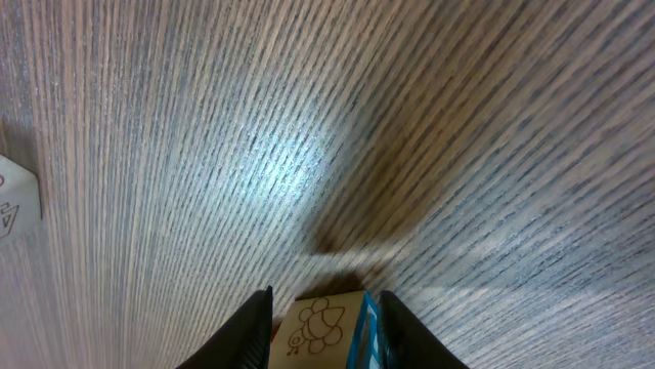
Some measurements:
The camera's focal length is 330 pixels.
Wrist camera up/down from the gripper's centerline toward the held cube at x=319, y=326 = down
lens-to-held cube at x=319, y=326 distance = 4 inches
